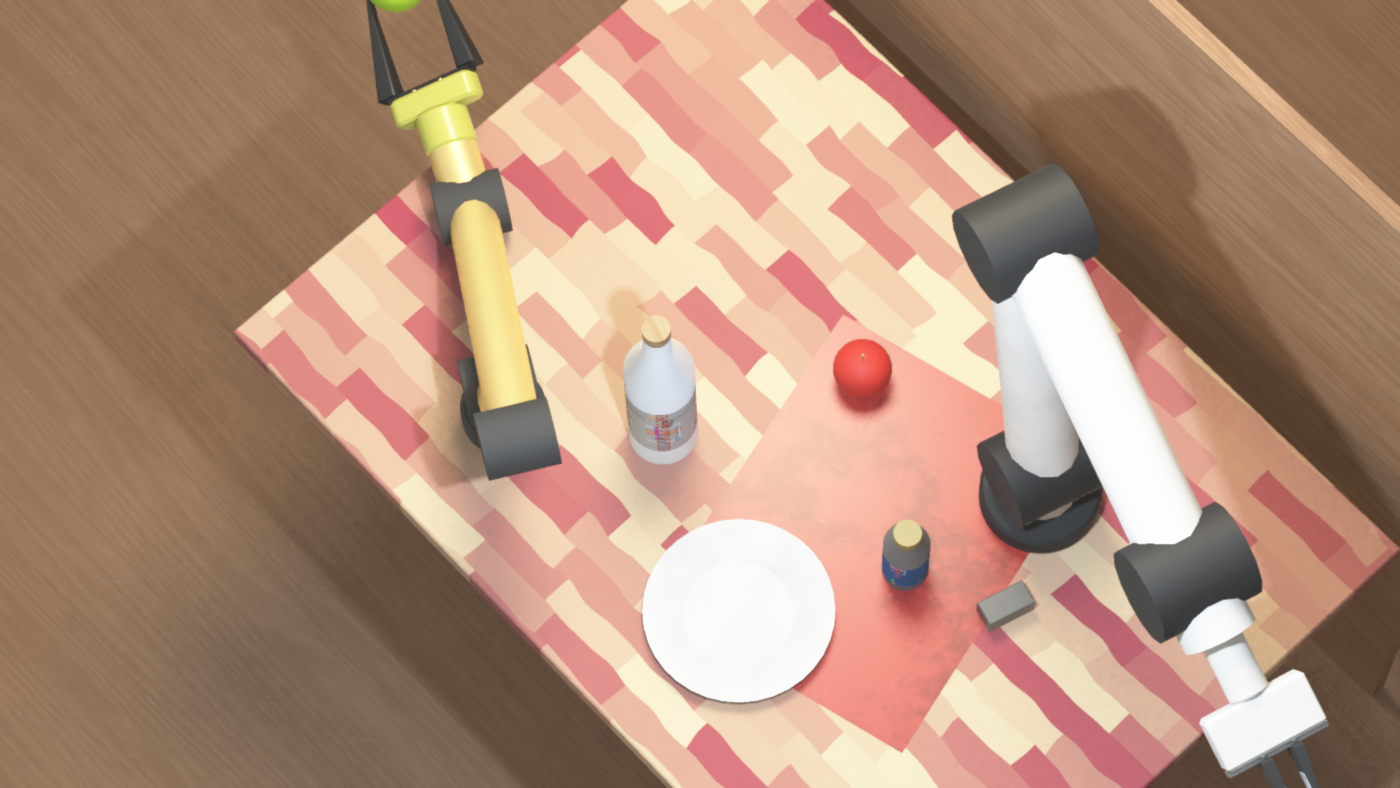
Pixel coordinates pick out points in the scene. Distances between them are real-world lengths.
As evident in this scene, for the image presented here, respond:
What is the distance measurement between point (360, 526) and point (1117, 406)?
146.1 cm

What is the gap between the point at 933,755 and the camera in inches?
191.22

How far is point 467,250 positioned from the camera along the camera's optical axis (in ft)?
16.256

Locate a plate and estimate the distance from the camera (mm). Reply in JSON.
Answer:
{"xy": [738, 610], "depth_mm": 4915}

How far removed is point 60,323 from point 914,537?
4.575 feet

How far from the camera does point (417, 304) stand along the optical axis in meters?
5.056

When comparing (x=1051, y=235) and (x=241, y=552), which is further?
(x=241, y=552)

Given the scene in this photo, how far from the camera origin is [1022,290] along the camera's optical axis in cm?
445.1

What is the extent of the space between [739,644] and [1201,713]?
499 mm

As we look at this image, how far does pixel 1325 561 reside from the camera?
16.169 feet

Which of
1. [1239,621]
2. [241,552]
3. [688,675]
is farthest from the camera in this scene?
[241,552]

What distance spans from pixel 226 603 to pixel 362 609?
16.7cm

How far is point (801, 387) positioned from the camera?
501.2cm

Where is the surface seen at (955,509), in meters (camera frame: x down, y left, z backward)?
(0.126, -0.278, -4.957)

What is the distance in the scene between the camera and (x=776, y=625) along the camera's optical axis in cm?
490.8

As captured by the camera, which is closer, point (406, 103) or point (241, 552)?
point (406, 103)

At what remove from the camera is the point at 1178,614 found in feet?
14.467

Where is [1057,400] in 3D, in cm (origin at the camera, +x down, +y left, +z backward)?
(0.7, -36.7, -468.7)
